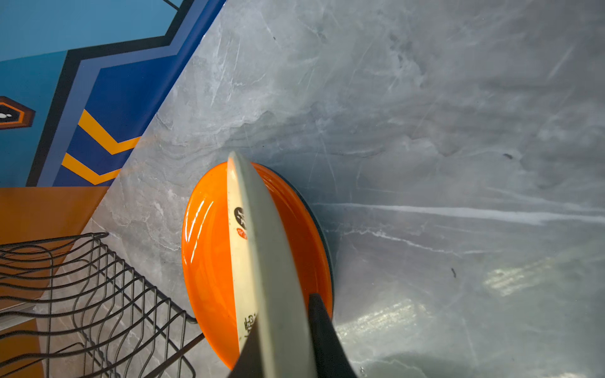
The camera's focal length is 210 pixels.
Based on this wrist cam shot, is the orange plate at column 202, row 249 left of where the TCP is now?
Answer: yes
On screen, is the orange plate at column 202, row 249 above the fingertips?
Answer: yes
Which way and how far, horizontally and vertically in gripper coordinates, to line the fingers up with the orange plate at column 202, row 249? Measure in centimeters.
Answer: 8 cm to the left, 5 cm down
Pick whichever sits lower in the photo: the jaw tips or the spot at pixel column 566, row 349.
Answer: the spot at pixel column 566, row 349
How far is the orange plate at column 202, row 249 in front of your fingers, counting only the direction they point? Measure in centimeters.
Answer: 8 cm
